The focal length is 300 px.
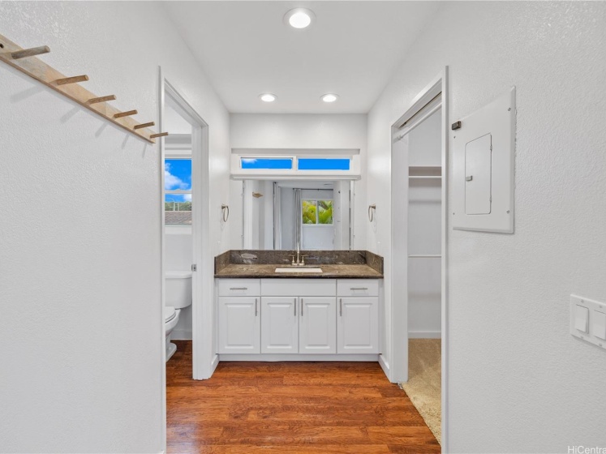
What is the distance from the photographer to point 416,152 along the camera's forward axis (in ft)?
11.3

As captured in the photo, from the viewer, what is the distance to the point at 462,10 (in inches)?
56.1

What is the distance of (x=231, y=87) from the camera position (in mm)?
2597

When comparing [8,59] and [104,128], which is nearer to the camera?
[8,59]

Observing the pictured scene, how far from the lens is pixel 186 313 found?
3370 millimetres

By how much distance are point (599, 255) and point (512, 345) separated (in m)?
0.47

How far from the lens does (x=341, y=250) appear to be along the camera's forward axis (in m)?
3.42

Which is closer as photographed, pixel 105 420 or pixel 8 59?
pixel 8 59

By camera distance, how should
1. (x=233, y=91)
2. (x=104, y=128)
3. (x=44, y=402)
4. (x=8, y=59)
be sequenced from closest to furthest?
(x=8, y=59) → (x=44, y=402) → (x=104, y=128) → (x=233, y=91)

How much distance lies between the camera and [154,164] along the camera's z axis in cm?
152

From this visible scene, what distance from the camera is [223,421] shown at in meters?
2.00

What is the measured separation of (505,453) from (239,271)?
2220 millimetres

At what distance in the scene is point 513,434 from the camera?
109 cm

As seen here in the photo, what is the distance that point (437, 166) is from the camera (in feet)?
11.1

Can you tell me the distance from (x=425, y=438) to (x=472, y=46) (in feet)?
7.03

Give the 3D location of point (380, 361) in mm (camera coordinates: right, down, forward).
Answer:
(707, 1233, 2802)

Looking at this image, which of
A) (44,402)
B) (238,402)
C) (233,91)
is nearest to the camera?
(44,402)

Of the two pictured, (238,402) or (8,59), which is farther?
(238,402)

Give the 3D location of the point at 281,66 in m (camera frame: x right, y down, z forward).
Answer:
(-0.16, -1.19, 2.25)

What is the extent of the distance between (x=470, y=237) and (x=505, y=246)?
235 millimetres

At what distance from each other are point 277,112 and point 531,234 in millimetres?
2756

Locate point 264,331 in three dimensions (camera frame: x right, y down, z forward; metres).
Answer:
(-0.36, 0.97, 2.82)

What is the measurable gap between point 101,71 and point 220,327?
7.38 ft
